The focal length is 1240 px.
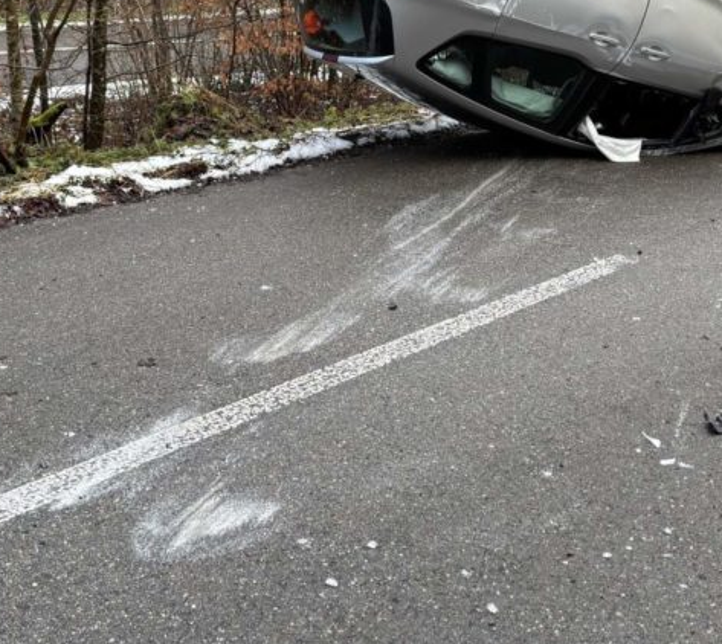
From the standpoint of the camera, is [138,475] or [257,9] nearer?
[138,475]

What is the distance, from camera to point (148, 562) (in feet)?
11.4

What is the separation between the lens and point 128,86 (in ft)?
33.6

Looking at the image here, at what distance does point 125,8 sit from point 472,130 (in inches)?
114

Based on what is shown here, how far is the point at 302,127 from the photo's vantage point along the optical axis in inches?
367

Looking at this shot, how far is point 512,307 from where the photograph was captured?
5540 millimetres

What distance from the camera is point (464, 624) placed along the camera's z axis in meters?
3.28

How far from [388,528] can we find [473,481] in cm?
42

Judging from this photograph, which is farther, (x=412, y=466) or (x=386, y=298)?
(x=386, y=298)

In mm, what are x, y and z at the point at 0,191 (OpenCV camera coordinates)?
(-2133, -771, 7235)

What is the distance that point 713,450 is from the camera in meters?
4.26

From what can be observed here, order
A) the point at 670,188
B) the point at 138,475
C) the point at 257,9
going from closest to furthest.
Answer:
the point at 138,475 → the point at 670,188 → the point at 257,9

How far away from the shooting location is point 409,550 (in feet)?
11.8

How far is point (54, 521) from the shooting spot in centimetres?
365

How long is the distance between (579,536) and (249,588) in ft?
3.23

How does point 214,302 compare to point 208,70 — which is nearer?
point 214,302

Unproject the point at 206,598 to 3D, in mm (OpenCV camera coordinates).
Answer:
(-405, 718, 3330)

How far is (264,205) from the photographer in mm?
7161

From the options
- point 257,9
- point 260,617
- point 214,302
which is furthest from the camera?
point 257,9

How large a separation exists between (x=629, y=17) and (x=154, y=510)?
17.2 ft

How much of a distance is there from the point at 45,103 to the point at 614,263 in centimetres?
554

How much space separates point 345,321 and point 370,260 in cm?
91

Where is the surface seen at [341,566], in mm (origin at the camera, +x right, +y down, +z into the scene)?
(-57, 666, 3499)
